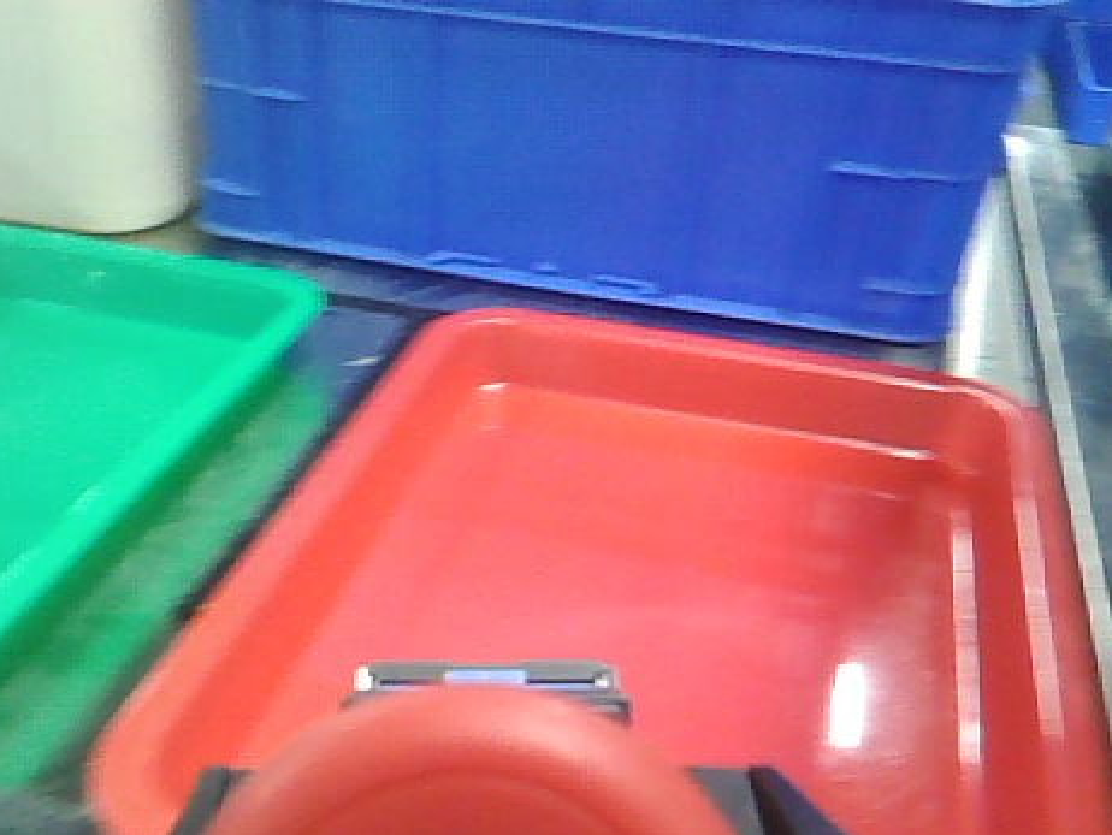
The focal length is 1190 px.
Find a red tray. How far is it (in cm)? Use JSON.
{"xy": [814, 554], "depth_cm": 45.2}
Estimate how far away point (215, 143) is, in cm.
64.2
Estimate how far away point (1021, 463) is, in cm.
45.5
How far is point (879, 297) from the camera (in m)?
0.58
